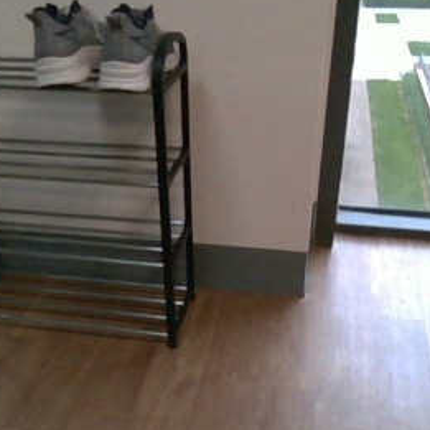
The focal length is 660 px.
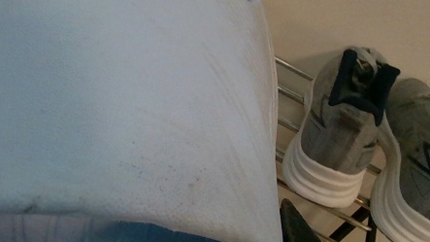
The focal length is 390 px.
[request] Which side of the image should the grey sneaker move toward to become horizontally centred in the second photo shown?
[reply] left
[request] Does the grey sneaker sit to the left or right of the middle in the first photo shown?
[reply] left
